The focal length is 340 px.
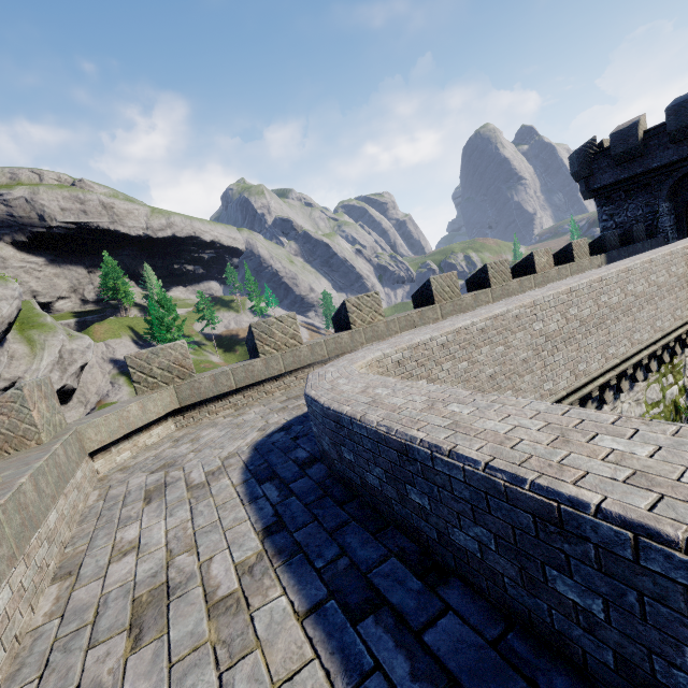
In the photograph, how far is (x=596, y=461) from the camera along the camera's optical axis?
1.73 meters

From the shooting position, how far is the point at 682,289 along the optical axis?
11.8 m

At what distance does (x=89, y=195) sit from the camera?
65.7 metres

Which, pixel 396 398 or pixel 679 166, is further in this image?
pixel 679 166

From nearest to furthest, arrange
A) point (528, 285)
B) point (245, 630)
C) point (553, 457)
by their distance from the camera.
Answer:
point (553, 457)
point (245, 630)
point (528, 285)

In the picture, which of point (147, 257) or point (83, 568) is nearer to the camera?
point (83, 568)

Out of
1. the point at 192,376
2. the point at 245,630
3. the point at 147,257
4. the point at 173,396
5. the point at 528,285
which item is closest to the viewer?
the point at 245,630

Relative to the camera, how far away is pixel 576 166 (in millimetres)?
22156

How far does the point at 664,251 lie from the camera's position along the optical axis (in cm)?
1128

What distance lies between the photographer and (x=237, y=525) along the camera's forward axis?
148 inches

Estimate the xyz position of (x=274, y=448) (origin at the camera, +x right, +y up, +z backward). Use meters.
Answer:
(-1.13, -1.70, -5.58)

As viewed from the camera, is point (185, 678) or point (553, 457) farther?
point (185, 678)

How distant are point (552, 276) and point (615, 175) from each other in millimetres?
12167

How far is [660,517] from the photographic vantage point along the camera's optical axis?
4.32 feet

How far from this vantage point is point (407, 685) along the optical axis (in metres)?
1.88

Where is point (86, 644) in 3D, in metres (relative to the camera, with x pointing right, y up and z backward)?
(-2.02, -2.36, -2.70)

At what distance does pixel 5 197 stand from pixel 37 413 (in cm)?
7866

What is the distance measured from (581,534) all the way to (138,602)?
3520 mm

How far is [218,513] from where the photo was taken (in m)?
4.08

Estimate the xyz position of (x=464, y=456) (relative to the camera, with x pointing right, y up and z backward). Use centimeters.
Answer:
(73, -68, -209)

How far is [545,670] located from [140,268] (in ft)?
292

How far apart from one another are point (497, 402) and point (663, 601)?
1531 mm

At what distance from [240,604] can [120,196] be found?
96.1 metres
